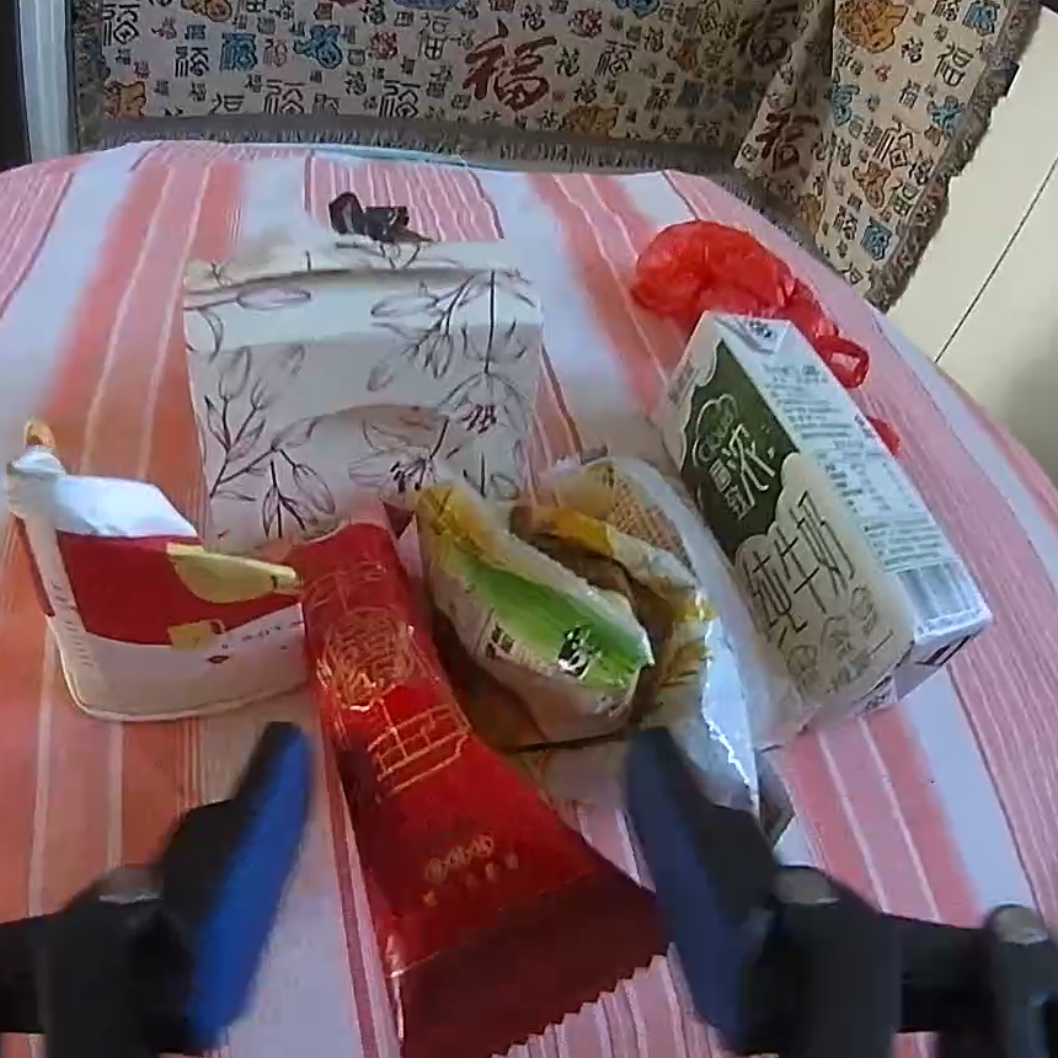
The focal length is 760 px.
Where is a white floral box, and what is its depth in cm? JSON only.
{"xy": [357, 388], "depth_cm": 16.4}
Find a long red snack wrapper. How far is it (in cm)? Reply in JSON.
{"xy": [480, 907], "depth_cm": 10.2}
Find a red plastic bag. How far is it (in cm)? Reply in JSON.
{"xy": [714, 271], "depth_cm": 27.2}
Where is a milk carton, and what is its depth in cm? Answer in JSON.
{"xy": [824, 523], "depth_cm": 17.9}
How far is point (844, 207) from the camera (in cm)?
88.4
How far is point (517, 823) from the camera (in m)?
0.109
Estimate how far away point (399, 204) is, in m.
0.306
